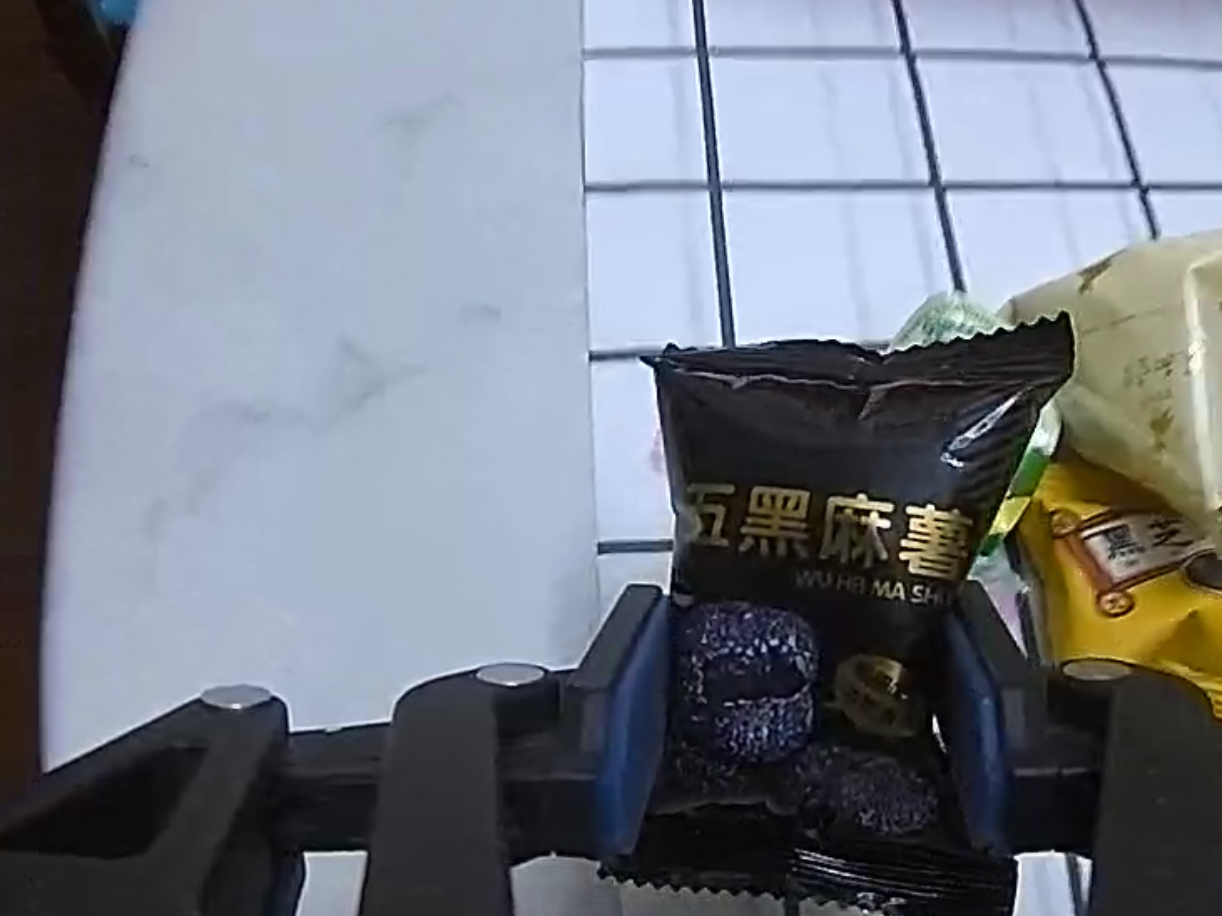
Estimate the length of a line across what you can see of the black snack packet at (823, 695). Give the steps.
Actual span ~ 6.3 cm
Endpoints: (802, 895), (862, 349)
Span in pixels = sqrt((862 - 802)**2 + (895 - 349)**2) = 549 px
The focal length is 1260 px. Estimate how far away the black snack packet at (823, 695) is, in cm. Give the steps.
Distance = focal length * actual span / span in pixels = 1260 * 6.3 / 549 = 14.5 cm
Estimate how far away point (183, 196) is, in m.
0.24
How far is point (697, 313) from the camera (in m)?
0.24
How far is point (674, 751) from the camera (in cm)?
13.2
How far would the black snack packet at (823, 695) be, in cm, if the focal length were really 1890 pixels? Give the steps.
Distance = focal length * actual span / span in pixels = 1890 * 6.3 / 549 = 21.7 cm
